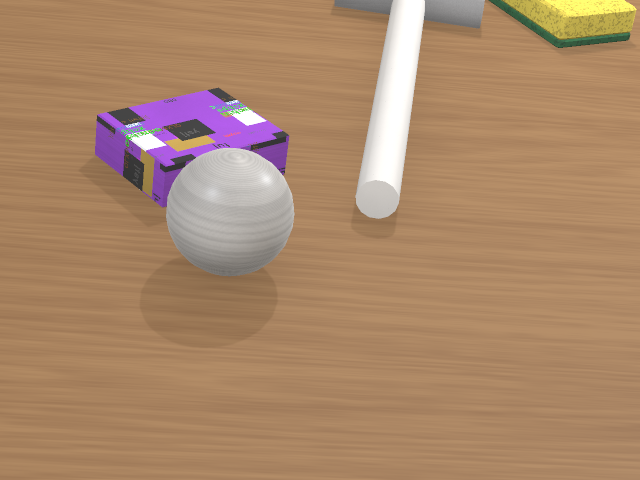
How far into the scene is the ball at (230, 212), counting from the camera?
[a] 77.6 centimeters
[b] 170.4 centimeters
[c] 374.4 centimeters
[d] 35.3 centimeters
a
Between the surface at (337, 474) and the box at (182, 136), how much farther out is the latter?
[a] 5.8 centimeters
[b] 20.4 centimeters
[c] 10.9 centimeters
b
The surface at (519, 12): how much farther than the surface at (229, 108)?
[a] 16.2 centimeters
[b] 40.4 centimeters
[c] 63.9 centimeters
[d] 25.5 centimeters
d
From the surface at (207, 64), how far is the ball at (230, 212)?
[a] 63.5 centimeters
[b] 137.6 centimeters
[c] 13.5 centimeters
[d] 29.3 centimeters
d
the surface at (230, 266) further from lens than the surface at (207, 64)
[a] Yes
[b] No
b
